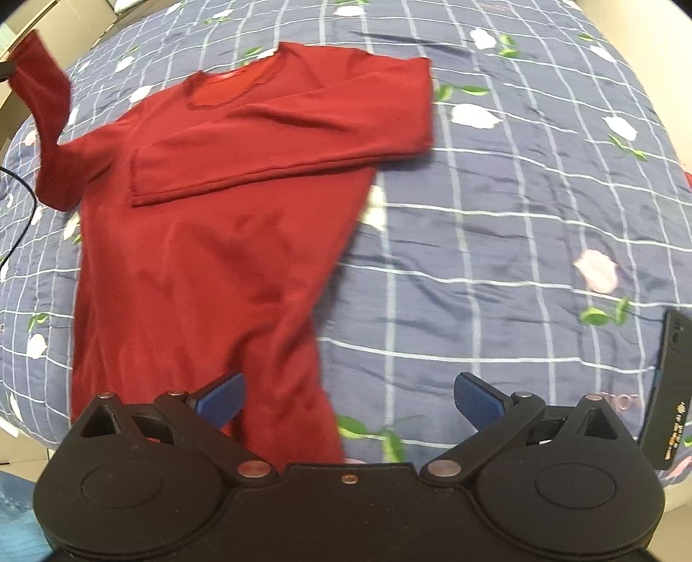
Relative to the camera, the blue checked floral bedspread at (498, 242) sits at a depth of 26 cm.
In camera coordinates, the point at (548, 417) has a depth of 8 cm.
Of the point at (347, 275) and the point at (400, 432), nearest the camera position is the point at (400, 432).
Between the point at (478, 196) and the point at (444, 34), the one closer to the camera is the point at (478, 196).
